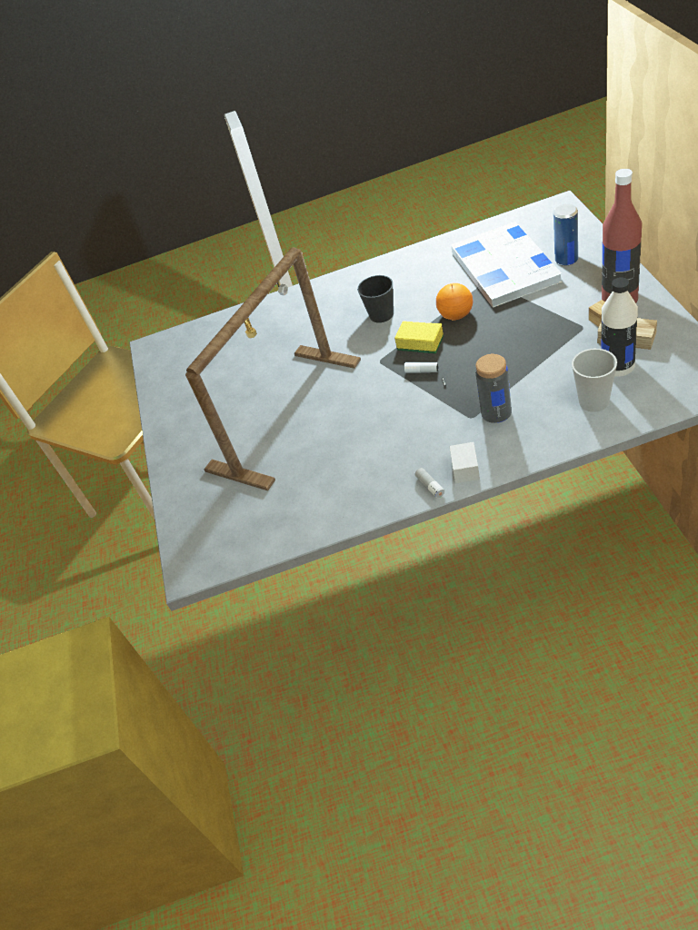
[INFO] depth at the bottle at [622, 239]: 6 ft
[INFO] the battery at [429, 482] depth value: 5 ft
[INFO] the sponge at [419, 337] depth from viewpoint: 6 ft
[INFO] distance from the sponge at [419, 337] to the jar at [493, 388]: 1 ft
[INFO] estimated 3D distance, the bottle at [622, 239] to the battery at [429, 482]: 2 ft
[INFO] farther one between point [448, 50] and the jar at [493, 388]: Point [448, 50]
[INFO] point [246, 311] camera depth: 5 ft
